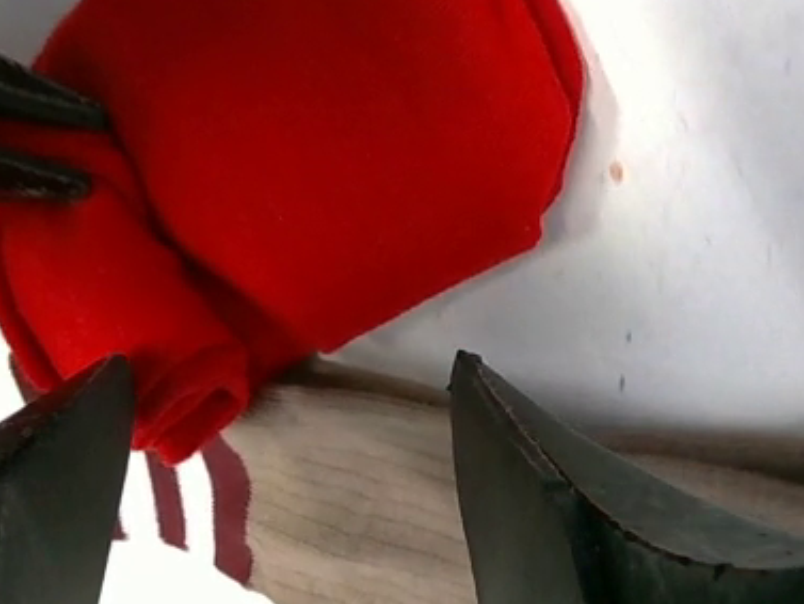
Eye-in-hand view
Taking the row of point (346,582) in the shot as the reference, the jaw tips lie above it.
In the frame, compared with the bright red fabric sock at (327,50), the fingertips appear lower.
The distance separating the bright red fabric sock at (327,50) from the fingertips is 6 cm.
